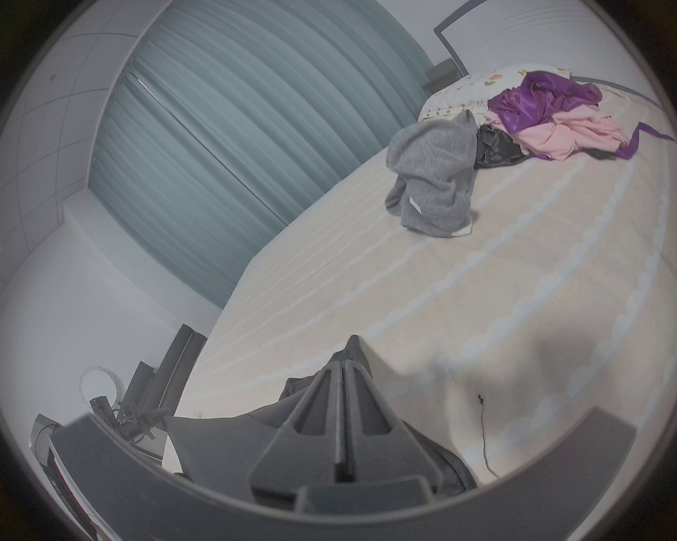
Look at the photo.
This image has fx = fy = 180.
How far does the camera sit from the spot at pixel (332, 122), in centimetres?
106 centimetres
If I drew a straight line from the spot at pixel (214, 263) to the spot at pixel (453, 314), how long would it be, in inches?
88 inches
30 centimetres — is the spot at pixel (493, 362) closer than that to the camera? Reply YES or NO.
YES
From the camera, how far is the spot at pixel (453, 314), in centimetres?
16 centimetres
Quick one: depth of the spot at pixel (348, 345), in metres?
0.21 metres
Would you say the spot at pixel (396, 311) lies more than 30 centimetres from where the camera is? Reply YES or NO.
NO
